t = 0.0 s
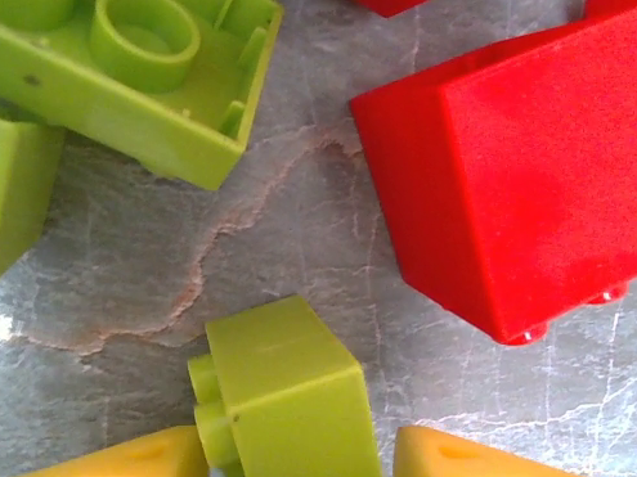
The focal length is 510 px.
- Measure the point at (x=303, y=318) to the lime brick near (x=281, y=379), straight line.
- Roughly 2.0 cm in a straight line.
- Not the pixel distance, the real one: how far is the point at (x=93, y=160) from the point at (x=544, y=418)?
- Estimated: 11.6 cm.
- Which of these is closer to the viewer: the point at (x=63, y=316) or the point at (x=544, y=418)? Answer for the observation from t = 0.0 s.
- The point at (x=63, y=316) is nearer.
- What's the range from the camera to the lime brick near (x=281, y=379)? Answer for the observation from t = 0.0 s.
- Looks like 6.6 cm.
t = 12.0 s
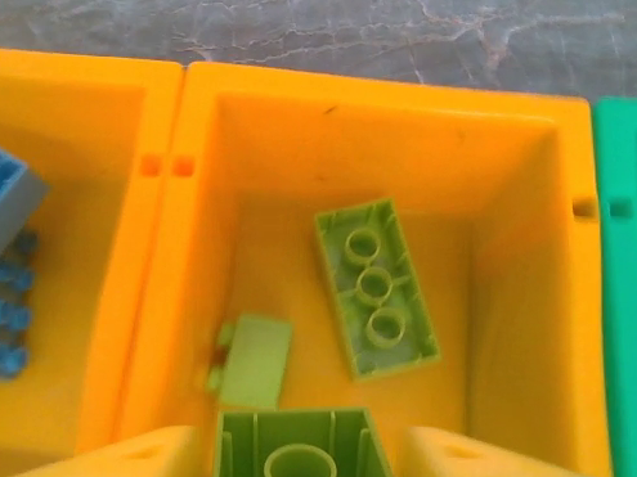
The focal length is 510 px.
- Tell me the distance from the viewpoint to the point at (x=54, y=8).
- 24.8 cm from the camera.
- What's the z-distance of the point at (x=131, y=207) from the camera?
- I'd say 13.6 cm.
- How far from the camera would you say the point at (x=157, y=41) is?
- Somewhere near 24.5 cm.
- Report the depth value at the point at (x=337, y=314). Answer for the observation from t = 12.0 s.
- About 18.5 cm.
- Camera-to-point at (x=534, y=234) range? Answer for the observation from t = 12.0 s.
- Close to 15.7 cm.
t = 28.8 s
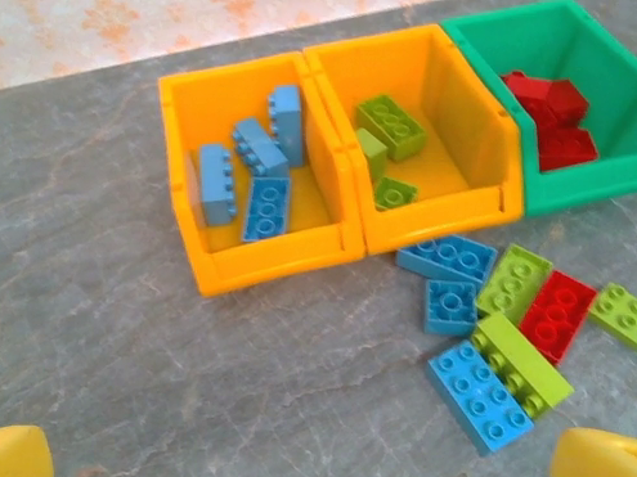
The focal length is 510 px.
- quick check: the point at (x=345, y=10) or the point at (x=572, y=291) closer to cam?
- The point at (x=572, y=291) is nearer the lens.
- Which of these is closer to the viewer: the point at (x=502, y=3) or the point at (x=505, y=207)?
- The point at (x=505, y=207), by the look of it.
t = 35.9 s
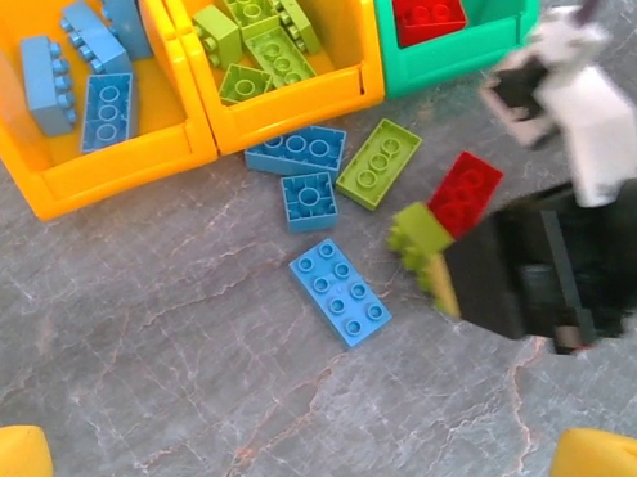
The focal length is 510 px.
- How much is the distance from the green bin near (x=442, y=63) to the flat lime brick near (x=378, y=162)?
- Around 8.0 cm.
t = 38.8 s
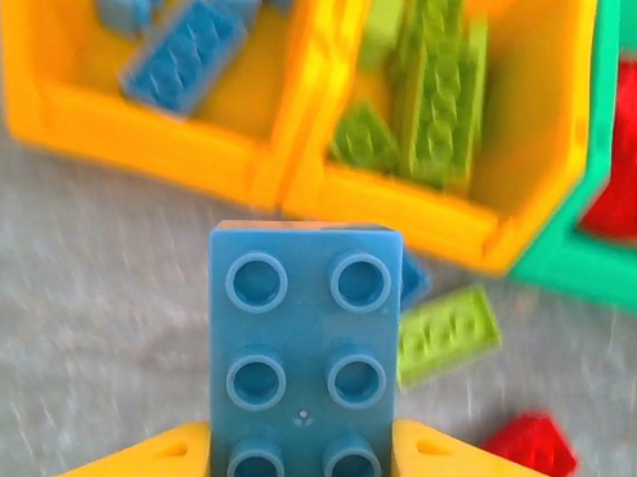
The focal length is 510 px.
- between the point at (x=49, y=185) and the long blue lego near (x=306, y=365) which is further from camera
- My answer is the point at (x=49, y=185).
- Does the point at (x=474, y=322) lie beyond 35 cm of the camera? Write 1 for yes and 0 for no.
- 0
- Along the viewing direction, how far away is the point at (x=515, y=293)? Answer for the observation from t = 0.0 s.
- I'd estimate 7.3 cm.
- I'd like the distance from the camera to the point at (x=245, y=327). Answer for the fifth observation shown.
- The depth is 8.1 cm.
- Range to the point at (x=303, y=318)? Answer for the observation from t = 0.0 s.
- 8.6 cm or so.
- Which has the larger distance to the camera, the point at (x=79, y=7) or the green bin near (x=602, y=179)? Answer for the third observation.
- The point at (x=79, y=7).
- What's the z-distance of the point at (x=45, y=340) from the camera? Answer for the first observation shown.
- Its depth is about 8.4 cm.
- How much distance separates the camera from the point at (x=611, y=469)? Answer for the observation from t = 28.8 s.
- Somewhere near 7.8 cm.
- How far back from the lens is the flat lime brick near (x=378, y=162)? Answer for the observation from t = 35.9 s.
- Close to 35.7 cm.
